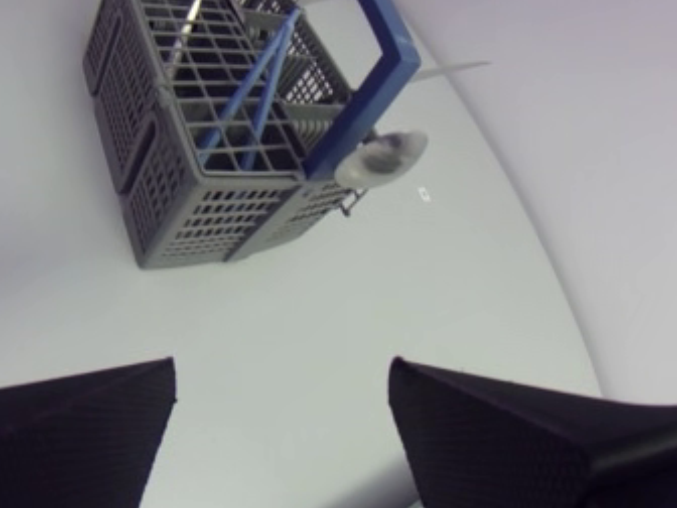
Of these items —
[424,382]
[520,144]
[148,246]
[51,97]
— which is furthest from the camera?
[520,144]

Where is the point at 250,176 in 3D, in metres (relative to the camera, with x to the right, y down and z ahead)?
(-0.045, -0.040, 0.233)

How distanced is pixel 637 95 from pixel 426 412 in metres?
0.687

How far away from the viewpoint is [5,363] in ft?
0.686

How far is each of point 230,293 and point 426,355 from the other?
198mm

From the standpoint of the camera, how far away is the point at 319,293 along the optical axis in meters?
0.376

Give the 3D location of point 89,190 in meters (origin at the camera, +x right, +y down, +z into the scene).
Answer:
(-0.176, -0.046, 0.290)

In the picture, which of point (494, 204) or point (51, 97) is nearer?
point (51, 97)

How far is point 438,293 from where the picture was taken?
47.1cm

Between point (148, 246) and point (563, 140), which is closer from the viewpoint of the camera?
point (148, 246)

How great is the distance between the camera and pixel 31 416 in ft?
0.165

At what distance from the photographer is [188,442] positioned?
25.9 cm

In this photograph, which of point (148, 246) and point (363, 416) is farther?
point (363, 416)

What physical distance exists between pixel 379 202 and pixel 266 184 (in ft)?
0.819

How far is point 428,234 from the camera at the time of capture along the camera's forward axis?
506mm

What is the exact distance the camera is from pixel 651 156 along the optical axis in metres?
0.555

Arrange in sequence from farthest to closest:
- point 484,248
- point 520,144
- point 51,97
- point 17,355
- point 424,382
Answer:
1. point 520,144
2. point 484,248
3. point 51,97
4. point 17,355
5. point 424,382

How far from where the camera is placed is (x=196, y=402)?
0.901 ft

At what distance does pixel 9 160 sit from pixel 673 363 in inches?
33.53

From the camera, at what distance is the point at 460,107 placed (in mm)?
737

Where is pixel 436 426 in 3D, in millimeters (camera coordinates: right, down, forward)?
(20, 34, 86)

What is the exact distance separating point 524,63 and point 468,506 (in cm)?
76.1

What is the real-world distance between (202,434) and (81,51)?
0.337 metres
